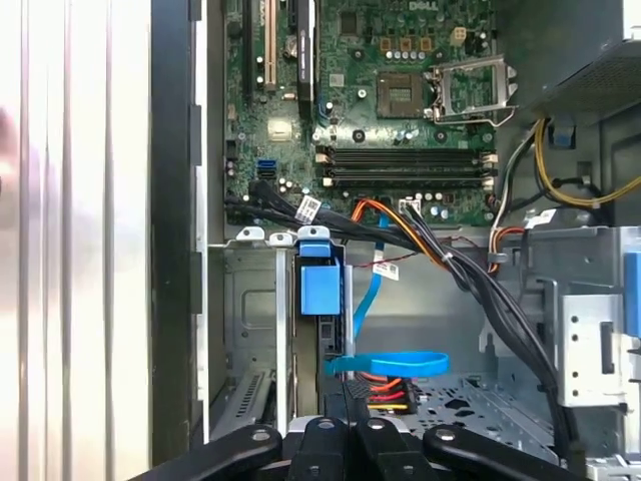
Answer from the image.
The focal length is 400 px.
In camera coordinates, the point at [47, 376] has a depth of 36 centimeters.
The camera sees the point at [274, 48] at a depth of 35 centimeters.
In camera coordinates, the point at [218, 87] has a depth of 33 centimeters.
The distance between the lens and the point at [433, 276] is 38 centimeters.
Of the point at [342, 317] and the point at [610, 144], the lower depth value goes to the point at [342, 317].
